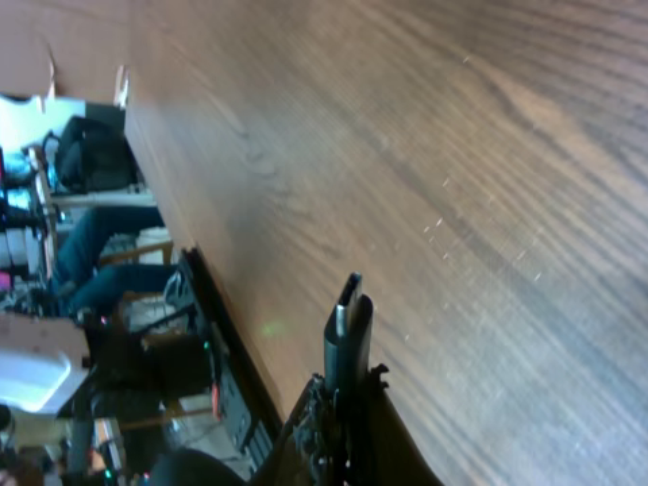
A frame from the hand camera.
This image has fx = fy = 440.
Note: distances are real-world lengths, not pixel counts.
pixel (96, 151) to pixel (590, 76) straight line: 2940 millimeters
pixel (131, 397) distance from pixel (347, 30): 369 millimeters
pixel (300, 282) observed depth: 375 millimeters
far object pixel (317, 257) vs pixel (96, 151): pixel (96, 151)
